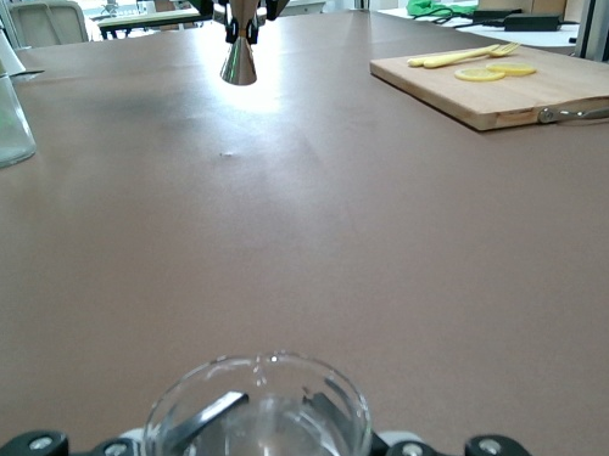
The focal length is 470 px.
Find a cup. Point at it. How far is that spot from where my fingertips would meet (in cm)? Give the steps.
Where the fingertips would meet: pixel (281, 406), depth ≈ 16.4 cm
Cup: pixel (258, 439), depth ≈ 13.7 cm
Ahead = object depth − fingertip depth = 13.7 − 16.4 = -2.7 cm
Right of the fingertips ≈ -0.5 cm
Down from the fingertips ≈ 0.0 cm
Distance = √(ahead² + right² + down²) = √((-2.7)² + (-0.5)² + 0.0²) = 2.7 cm
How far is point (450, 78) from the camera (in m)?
0.567
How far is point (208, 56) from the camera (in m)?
1.018
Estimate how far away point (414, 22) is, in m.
1.235
